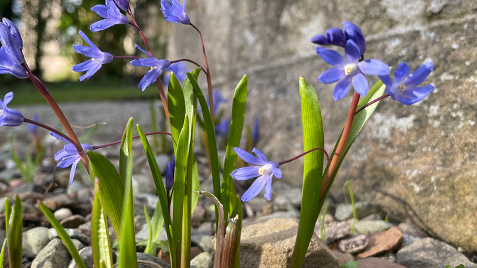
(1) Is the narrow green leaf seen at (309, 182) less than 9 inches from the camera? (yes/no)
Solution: no
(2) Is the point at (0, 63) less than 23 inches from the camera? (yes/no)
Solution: yes
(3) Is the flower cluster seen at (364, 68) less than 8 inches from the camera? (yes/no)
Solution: no
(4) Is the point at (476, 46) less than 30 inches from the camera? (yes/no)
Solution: yes
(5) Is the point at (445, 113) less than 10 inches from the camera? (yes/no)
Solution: no
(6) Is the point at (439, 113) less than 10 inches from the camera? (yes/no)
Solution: no
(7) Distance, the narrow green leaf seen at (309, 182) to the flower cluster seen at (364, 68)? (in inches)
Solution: 3.2 inches
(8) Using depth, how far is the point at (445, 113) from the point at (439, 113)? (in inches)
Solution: 0.2 inches
